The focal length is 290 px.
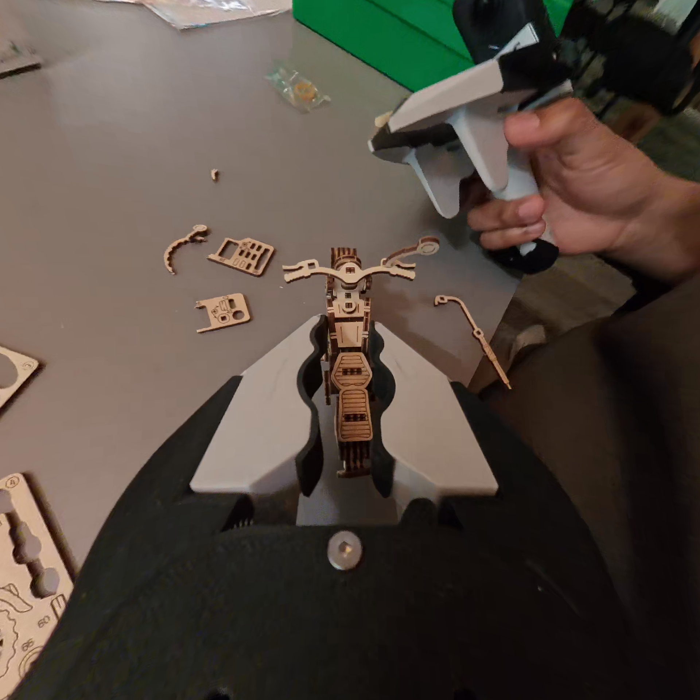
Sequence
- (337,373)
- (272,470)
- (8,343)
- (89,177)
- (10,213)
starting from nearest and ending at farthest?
(272,470)
(337,373)
(8,343)
(10,213)
(89,177)

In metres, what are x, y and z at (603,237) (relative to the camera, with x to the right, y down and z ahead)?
(0.186, -0.083, 0.215)

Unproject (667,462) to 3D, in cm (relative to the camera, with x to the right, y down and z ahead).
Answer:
(14.0, 4.9, 13.0)

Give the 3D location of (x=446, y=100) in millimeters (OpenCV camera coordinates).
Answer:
(47, -121, 142)

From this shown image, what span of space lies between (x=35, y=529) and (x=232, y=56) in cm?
42.6

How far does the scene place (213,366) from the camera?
17.5cm

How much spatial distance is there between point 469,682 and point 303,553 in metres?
0.027

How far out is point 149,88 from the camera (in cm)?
26.3

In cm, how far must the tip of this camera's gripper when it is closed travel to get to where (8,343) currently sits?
18.4

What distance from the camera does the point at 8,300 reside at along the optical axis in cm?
16.7

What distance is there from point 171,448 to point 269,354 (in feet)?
0.145

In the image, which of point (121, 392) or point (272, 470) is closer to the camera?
point (272, 470)

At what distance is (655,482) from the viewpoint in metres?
0.130

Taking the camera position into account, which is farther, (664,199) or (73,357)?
(664,199)

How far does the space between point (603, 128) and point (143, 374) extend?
29.6cm

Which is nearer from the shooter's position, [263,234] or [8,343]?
[8,343]

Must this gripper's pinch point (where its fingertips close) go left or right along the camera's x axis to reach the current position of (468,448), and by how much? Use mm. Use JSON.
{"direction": "right", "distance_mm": 29}

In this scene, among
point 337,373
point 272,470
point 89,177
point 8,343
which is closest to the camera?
point 272,470

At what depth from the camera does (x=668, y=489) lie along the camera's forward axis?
124 mm

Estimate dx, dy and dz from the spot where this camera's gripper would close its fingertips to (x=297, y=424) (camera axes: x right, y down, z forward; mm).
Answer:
(-14, 34, -74)

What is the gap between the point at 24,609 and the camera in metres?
0.118

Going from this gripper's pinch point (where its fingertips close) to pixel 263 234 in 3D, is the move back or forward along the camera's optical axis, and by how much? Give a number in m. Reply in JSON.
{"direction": "forward", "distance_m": 0.070}

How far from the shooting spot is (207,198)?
226 mm

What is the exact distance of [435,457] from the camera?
0.231 feet

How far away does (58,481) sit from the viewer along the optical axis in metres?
0.138

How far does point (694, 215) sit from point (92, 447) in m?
0.394

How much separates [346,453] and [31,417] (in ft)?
0.522
